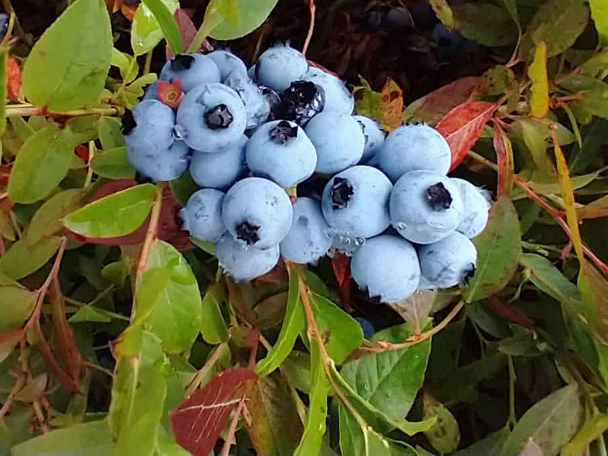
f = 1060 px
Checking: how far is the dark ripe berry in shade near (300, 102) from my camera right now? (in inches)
5.4 inches
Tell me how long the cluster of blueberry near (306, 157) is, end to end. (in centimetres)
4.7 centimetres
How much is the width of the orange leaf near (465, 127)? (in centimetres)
0.6 centimetres
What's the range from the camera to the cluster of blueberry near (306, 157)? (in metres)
0.132 metres
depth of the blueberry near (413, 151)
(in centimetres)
13.8 centimetres
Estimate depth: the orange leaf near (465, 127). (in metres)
0.158 metres
